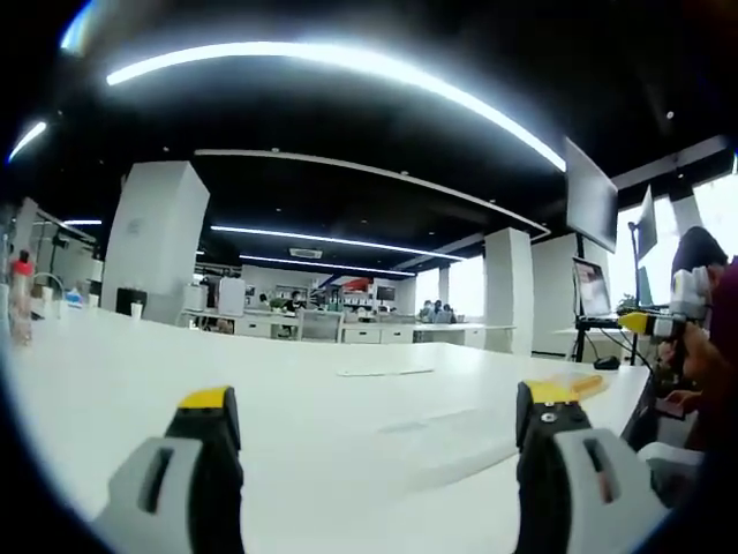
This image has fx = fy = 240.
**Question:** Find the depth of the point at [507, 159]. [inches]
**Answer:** 99.9 inches.

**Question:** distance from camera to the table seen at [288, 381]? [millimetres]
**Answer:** 503 millimetres.

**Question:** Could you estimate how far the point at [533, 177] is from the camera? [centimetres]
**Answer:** 277.3 centimetres.

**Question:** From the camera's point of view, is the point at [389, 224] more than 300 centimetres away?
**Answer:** Yes.

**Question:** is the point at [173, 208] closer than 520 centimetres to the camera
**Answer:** Yes.

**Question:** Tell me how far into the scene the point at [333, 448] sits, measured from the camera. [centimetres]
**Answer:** 24.2 centimetres.

